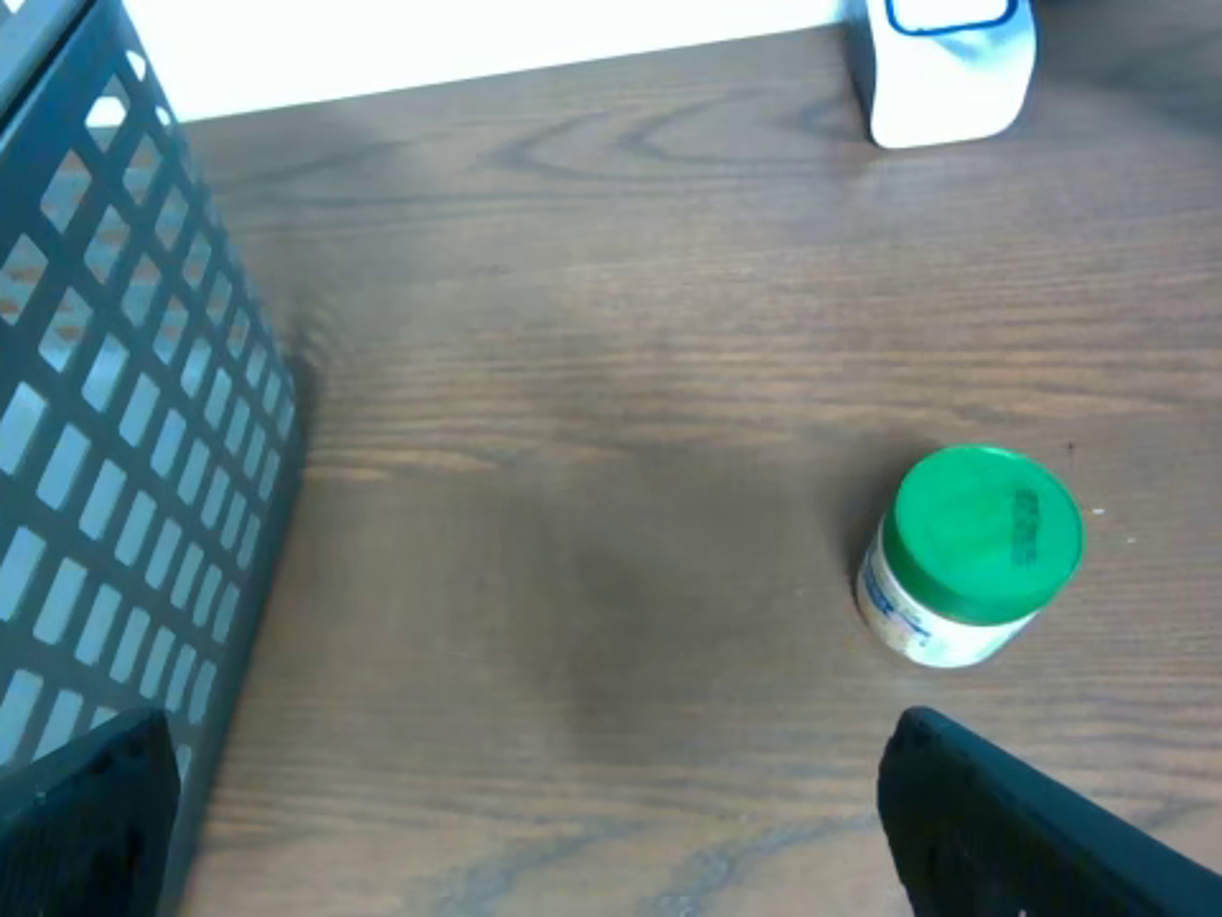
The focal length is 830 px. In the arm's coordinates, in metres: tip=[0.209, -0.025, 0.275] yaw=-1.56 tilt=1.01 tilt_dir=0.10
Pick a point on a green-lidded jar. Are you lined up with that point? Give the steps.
Green-lidded jar: pixel (971, 559)
Where the gripper would land if lowered vertically: (619, 904)
Gap right in the picture: about 0.136 m
Gap up in the picture: about 0.105 m
Picture right, in the arm's axes = (cos(yaw), sin(yaw)) = (cos(-1.56), sin(-1.56)) = (0.011, -1.000)
Picture up, in the arm's axes = (-sin(yaw), cos(yaw)) = (1.000, 0.011)
Move = gap right * picture right + gap up * picture up = 0.136 * (0.011, -1.000) + 0.105 * (1.000, 0.011) = (0.106, -0.135) m
New position = tip + move = (0.209, -0.025) + (0.106, -0.135) = (0.315, -0.160) m
Length of the move = sqrt(0.106^2 + (-0.135)^2) = 0.172 m
Lined up (within 0.02 m)? 0.172 >= 0.02, so no
